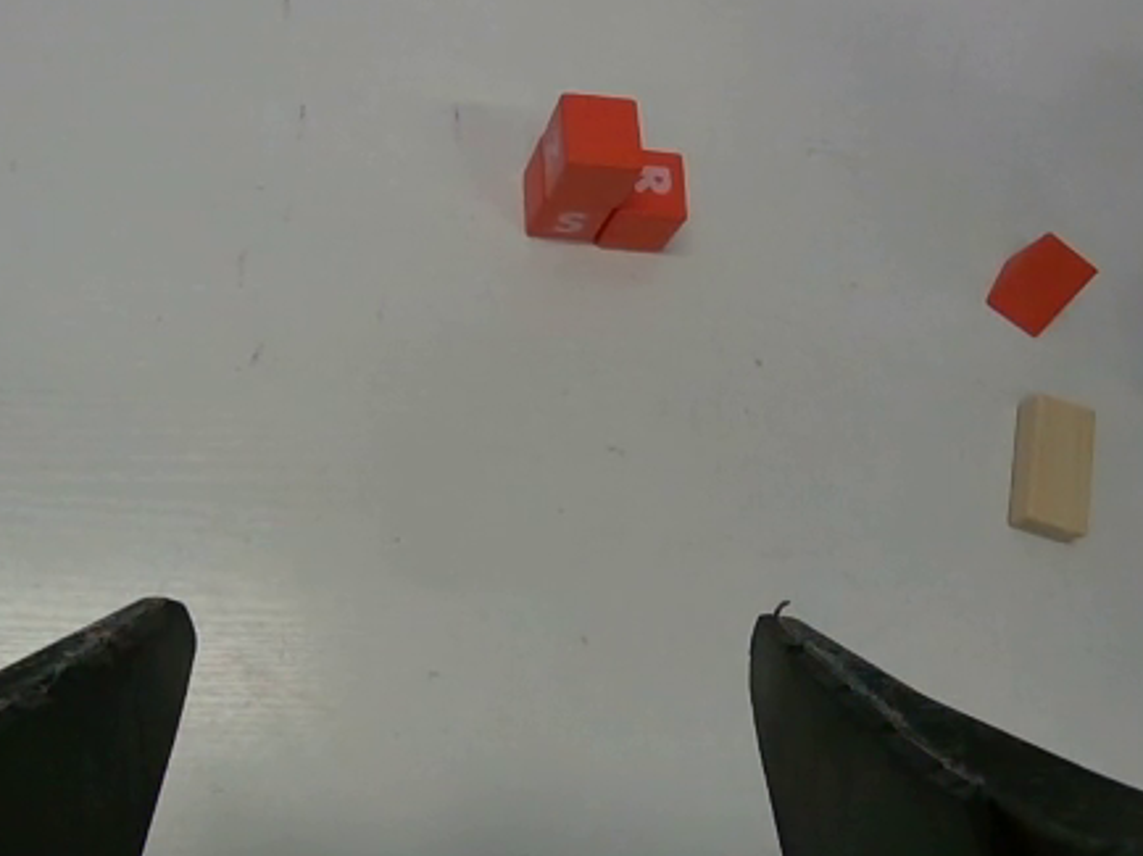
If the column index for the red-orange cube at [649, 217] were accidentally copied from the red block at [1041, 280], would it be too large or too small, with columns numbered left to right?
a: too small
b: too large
b: too large
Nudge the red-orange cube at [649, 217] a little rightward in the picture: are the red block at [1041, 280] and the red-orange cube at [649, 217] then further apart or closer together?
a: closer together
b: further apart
a: closer together
